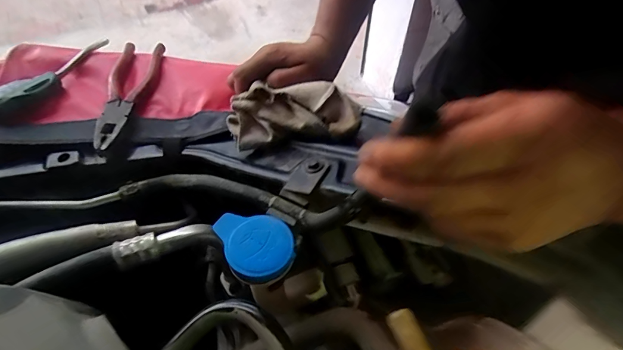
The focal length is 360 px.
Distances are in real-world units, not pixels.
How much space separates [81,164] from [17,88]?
12.3 cm

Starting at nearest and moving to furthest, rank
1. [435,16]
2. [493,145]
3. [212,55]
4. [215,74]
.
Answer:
1. [493,145]
2. [215,74]
3. [435,16]
4. [212,55]

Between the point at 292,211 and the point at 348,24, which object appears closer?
the point at 292,211

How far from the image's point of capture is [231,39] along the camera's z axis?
2229 mm

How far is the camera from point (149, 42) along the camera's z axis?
2349 mm

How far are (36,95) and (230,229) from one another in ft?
0.988

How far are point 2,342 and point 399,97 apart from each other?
5.029ft

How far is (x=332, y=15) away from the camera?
41.1 cm

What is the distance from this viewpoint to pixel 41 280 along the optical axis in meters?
0.285

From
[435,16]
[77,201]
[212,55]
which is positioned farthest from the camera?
[212,55]

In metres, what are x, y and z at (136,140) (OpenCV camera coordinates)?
(-0.181, -0.036, 0.375)

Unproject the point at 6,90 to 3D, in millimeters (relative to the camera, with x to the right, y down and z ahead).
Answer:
(-331, -91, 392)

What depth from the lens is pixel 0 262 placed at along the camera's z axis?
29.9 cm

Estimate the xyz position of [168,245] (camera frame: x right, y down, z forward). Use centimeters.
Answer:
(-12.4, 6.1, 31.3)

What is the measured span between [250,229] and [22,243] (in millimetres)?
200

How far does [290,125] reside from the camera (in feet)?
1.119

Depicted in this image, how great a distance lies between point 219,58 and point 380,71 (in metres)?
1.064

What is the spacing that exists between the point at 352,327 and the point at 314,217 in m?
0.086

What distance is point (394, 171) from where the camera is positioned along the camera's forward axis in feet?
0.581

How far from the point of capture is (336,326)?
27.1 centimetres

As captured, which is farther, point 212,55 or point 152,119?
point 212,55

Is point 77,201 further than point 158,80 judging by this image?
No

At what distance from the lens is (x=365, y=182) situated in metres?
0.208
